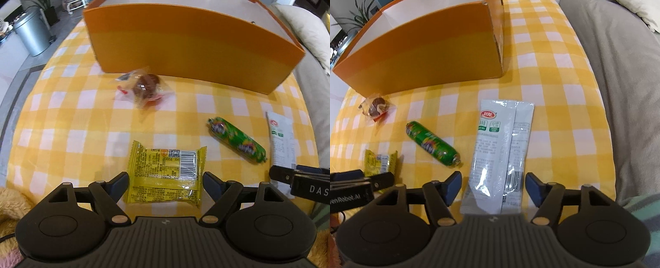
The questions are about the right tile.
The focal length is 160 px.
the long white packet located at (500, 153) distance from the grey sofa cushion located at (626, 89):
13.5 inches.
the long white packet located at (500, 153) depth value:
6.7 inches.
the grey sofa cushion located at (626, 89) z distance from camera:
10.8 inches.
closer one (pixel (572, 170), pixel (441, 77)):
Pixel (572, 170).
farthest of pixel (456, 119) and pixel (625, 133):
Pixel (625, 133).
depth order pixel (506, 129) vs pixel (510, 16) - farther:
Pixel (510, 16).
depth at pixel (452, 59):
7.1 inches.
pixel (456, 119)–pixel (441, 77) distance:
2.8 inches.
